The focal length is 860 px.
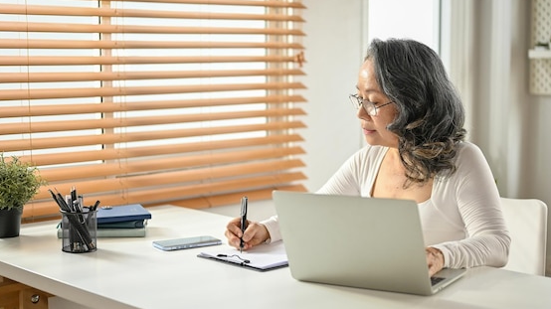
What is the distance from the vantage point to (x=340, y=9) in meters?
3.52

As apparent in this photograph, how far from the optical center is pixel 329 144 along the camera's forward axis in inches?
140

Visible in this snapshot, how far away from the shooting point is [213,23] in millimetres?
3131

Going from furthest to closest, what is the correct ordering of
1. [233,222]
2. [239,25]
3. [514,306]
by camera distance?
[239,25]
[233,222]
[514,306]

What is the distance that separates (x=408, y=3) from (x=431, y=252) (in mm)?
2154

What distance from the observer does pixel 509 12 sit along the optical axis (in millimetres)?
3699

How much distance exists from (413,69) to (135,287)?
3.07ft

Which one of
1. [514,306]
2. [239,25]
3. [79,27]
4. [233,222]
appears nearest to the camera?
[514,306]

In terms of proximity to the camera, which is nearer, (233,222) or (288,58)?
(233,222)

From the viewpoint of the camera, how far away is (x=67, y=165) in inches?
111

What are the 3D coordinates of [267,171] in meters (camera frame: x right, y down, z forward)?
(-0.03, 0.06, 3.30)

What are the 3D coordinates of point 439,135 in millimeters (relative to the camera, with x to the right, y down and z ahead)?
(428, -49, 2255)

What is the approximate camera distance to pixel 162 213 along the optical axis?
280 cm

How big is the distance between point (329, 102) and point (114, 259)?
1.62 m

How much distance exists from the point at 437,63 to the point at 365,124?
0.25 metres

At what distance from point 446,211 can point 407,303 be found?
0.58 metres

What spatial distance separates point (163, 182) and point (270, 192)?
515 mm

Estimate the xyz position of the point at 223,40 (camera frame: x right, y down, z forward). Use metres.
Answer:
(-0.19, -0.42, 3.17)

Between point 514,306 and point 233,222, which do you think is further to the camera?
point 233,222

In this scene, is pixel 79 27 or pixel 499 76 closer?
pixel 79 27

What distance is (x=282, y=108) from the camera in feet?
11.0

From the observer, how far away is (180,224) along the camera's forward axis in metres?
2.59

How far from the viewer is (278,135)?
131 inches
